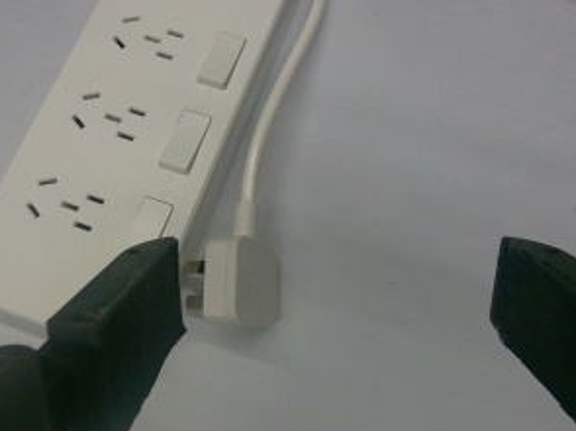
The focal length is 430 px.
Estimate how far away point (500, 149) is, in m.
0.215
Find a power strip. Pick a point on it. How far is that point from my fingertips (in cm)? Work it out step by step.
Where the fingertips would meet: at (330, 259), depth ~ 11.2 cm
Power strip: at (112, 185), depth ~ 18.4 cm
Forward = object depth - fingertip depth = 18.4 - 11.2 = 7.2 cm
Right of the fingertips ~ -8.9 cm
Down from the fingertips ~ -2.8 cm
Distance = sqrt(forward**2 + right**2 + down**2) = sqrt(7.2**2 + (-8.9)**2 + (-2.8)**2) = 11.8 cm
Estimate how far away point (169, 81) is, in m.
0.196
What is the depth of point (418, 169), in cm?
21.2
